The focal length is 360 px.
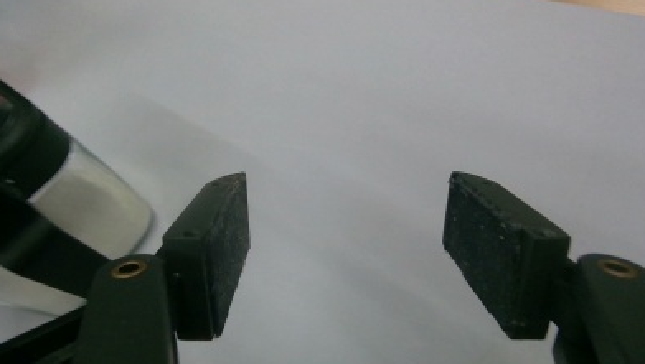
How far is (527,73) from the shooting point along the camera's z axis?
0.197 metres

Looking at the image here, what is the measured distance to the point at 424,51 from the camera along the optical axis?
0.728 feet

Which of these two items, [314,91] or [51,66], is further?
[51,66]

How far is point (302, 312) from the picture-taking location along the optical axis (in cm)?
15.4

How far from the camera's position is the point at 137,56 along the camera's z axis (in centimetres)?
28.4

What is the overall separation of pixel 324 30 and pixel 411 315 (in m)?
0.198

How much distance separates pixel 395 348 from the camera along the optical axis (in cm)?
13.8

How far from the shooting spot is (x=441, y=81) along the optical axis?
20.6 centimetres

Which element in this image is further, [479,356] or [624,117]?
[624,117]

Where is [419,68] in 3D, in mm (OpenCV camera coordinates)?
(58, -68, 215)

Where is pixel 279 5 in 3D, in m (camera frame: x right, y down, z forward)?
(-0.034, -0.140, 0.282)

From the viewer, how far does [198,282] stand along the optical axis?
6.9cm

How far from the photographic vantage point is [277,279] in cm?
16.4

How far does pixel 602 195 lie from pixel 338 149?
121 millimetres

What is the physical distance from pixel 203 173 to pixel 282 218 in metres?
0.060

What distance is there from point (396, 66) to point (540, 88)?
79 millimetres

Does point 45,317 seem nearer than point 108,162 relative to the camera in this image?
Yes

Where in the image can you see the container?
(61, 206)
